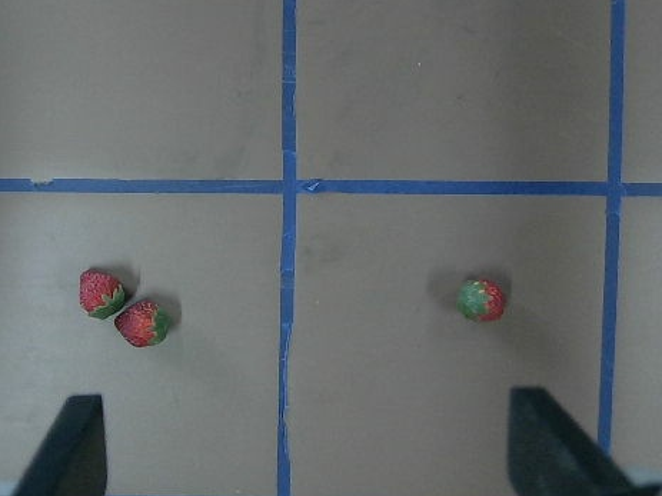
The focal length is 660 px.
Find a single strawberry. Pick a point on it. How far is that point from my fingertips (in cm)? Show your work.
Where the fingertips would meet: pixel (302, 406), depth ≈ 16.0 cm
Single strawberry: pixel (481, 299), depth ≈ 46.1 cm
Ahead = object depth − fingertip depth = 46.1 − 16.0 = 30.1 cm
Right of the fingertips ≈ 14.7 cm
Down from the fingertips ≈ 3.4 cm
Straight-line distance = √(ahead² + right² + down²) = √(30.1² + 14.7² + 3.4²) = 33.7 cm
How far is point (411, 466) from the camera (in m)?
0.493
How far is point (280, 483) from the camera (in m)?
0.495
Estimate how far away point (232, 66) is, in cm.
48.2
